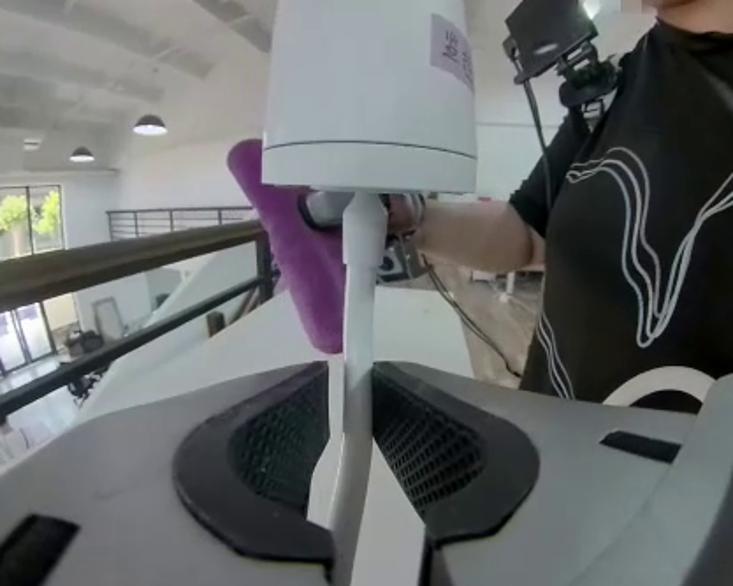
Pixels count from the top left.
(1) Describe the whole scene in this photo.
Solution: A grey and black gripper is in the foreground, with a white cylindrical object and a fuzzy purple item just beyond it. A person in a black top with pale wavy lines stands on the right. Behind them is a bright indoor space with a railing, hanging lamps and windows.
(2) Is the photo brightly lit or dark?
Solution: The photo is brightly lit, with daylight coming through windows.
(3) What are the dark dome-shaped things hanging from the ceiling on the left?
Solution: They are hanging ceiling lamps.
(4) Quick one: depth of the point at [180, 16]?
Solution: 1.96 m
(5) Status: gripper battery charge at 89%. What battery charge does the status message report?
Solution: The gripper battery charge is 89%.
